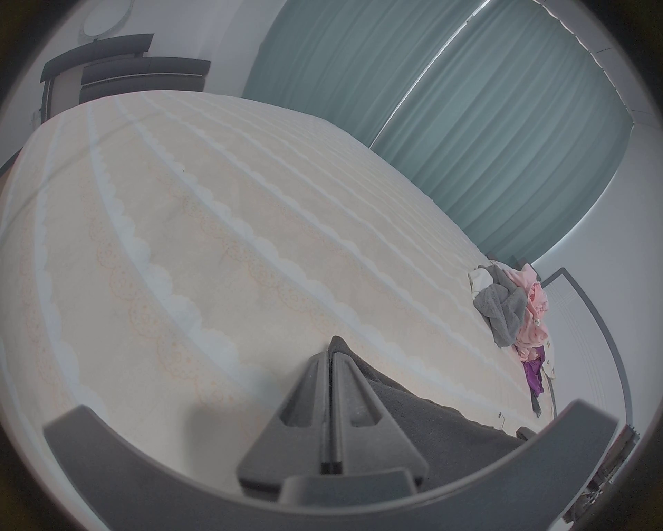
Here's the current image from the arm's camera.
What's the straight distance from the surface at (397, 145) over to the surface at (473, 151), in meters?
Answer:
0.561
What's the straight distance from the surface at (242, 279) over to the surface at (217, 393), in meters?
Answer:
0.071
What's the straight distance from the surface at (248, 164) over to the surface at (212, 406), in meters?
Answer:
0.252
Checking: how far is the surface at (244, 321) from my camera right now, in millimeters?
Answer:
100
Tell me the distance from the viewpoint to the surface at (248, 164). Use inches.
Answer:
8.0
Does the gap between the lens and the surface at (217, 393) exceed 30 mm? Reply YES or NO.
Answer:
YES.
